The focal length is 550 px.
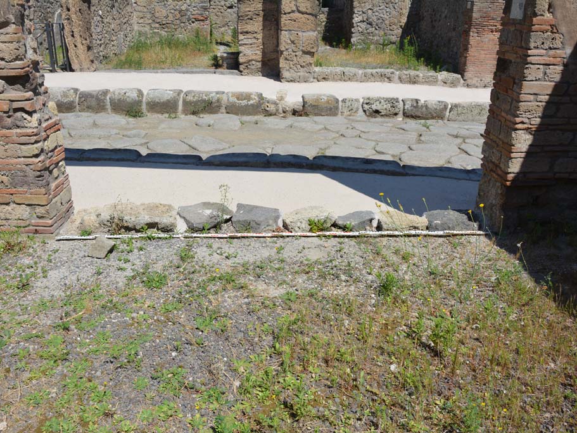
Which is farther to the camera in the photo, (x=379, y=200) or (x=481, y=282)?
(x=379, y=200)

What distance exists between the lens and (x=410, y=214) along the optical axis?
4.80m

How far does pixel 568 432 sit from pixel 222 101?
7.11m

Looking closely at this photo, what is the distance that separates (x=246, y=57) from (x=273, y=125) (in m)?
4.23

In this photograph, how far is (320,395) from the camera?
9.01ft

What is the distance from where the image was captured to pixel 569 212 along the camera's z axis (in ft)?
14.7

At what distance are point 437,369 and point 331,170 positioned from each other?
330 centimetres

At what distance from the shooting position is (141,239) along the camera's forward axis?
14.0ft

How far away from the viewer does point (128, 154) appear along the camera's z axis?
616 cm

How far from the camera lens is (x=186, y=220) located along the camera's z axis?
4.43 meters

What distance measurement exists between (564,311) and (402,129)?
503 cm

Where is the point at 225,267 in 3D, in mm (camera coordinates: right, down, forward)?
(-452, 362, 3893)

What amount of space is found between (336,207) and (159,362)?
2448 millimetres

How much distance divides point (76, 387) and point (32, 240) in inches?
70.0

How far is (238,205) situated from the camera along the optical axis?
4700 mm

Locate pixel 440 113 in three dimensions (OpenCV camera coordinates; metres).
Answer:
(2.42, -1.65, 8.73)

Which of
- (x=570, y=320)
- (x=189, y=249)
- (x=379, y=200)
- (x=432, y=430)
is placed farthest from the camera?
(x=379, y=200)

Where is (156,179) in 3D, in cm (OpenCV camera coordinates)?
(-133, -38, 548)

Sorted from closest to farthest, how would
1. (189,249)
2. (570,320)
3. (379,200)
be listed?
(570,320) → (189,249) → (379,200)

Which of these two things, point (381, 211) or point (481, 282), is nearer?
point (481, 282)

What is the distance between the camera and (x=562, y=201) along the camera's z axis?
4477 mm

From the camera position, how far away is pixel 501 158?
14.2ft

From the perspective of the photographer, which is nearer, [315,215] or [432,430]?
[432,430]
